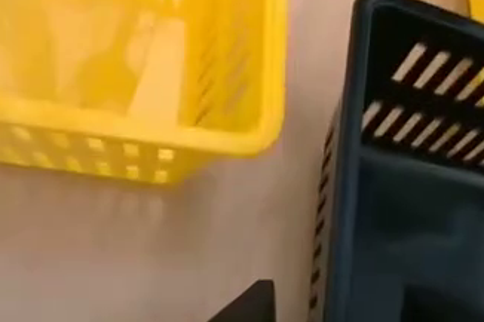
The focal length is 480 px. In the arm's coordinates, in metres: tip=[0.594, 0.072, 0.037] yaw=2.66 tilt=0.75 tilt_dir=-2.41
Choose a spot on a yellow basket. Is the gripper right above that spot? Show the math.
Yellow basket: at (83, 58)
Spot straight below the gripper: (296, 316)
Gap right in the image ≈ -0.069 m
Gap up in the image ≈ 0.072 m
Image right, in the arm's axes = (cos(yaw), sin(yaw)) = (cos(2.66), sin(2.66)) = (-0.886, 0.463)
Image up, in the arm's axes = (-sin(yaw), cos(yaw)) = (-0.463, -0.886)
Move = gap right · image right + gap up · image up = -0.069 · (-0.886, 0.463) + 0.072 · (-0.463, -0.886) = (0.028, -0.096) m
Goal = tip + move = (0.594, 0.072) + (0.028, -0.096) = (0.622, -0.024) m
Length of the move = √(0.028² + (-0.096)²) = 0.100 m
Lined up (within 0.02 m)? 0.100 ≥ 0.02, so no
